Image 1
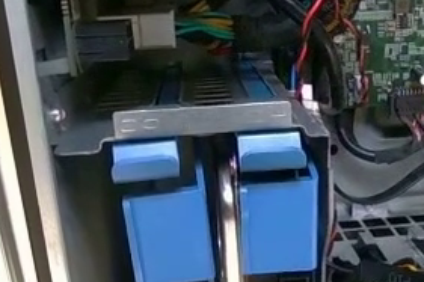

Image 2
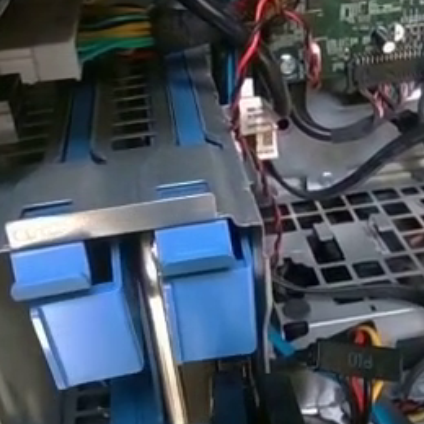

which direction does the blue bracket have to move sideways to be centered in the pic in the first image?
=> Left.
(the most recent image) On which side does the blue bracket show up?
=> Left.
